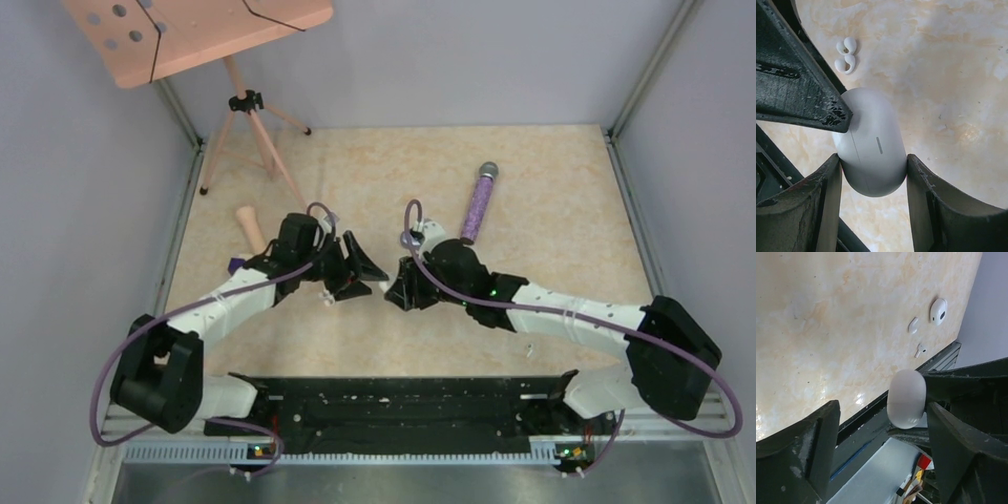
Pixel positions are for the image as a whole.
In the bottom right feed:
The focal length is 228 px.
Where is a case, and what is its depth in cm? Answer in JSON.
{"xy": [907, 398], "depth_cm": 13.8}
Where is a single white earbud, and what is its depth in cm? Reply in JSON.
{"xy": [939, 311], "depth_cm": 44.4}
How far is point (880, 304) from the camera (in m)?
0.305
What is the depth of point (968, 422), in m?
0.206
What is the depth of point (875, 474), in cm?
56.3
